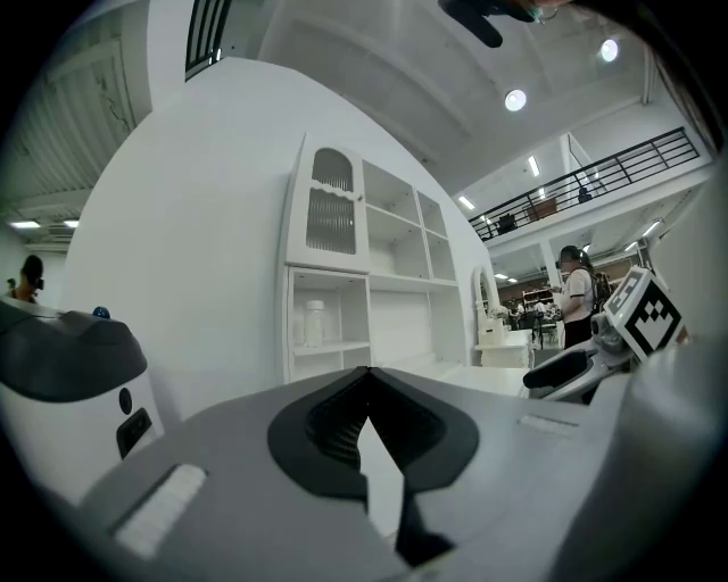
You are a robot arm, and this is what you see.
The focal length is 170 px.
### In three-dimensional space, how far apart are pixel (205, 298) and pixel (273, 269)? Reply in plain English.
Roughly 285mm in a straight line.

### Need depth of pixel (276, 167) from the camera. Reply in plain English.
I'd estimate 730mm.

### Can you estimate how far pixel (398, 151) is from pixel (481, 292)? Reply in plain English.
Somewhere around 1845mm.

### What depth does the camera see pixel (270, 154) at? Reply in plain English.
The camera is 717mm from pixel (270, 154).

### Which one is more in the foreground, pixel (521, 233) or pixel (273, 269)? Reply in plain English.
The closer one is pixel (273, 269).

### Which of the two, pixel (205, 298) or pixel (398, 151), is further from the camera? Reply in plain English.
Pixel (398, 151), it's more distant.

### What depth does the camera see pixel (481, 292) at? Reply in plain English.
About 1861mm.

